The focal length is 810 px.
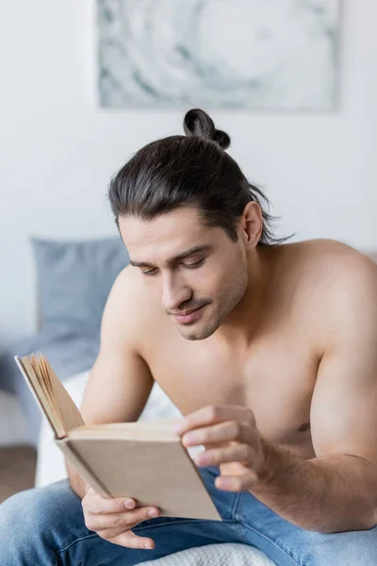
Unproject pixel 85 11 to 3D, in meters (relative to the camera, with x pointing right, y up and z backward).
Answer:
(-0.37, 0.97, -2.91)

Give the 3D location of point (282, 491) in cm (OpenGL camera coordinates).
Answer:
(12, -27, -106)

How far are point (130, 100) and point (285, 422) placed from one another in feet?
5.99

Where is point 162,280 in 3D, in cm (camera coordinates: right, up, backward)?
(-4, 0, -123)

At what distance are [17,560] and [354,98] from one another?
234 cm

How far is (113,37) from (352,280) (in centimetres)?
187

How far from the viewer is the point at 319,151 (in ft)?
10.1

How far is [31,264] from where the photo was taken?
2994 mm

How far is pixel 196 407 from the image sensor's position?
151cm

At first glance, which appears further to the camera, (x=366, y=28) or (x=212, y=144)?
(x=366, y=28)

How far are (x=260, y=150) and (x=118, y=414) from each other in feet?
5.90

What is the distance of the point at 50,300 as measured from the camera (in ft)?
9.36

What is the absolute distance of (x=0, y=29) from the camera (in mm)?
2863

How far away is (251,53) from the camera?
118 inches

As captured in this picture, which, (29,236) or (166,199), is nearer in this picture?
(166,199)

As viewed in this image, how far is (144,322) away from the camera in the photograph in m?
1.49

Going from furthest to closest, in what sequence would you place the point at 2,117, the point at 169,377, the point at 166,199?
the point at 2,117, the point at 169,377, the point at 166,199

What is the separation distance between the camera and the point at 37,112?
2939 millimetres

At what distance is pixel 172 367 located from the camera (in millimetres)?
1499

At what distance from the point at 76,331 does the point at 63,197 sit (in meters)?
0.54

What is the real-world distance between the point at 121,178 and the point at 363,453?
1.88ft

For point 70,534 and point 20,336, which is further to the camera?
point 20,336

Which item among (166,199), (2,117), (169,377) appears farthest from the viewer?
(2,117)
